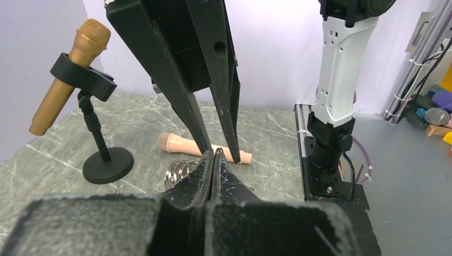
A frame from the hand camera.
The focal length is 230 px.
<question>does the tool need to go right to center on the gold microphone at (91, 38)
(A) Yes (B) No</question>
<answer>(B) No</answer>
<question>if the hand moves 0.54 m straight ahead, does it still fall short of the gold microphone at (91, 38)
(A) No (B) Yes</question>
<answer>(A) No</answer>
